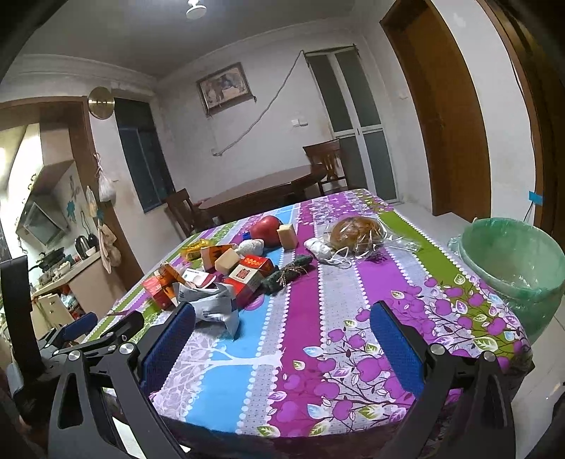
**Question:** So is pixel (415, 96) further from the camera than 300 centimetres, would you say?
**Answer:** no

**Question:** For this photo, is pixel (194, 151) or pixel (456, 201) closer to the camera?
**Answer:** pixel (456, 201)

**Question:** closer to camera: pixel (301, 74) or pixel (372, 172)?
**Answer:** pixel (301, 74)

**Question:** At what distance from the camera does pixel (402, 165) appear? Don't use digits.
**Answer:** two hundred twenty-eight centimetres

